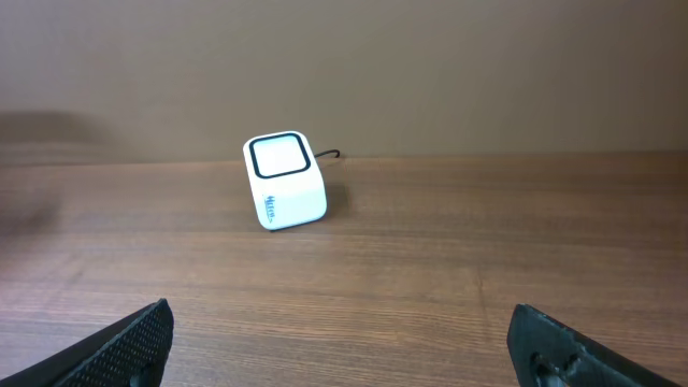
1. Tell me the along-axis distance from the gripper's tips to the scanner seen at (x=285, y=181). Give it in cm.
32.4
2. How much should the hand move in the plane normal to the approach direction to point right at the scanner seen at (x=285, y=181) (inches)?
left: 2.8, then down: 3.7
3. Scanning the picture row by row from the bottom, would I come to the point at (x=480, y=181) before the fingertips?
no
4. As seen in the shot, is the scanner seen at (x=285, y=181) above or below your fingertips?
above
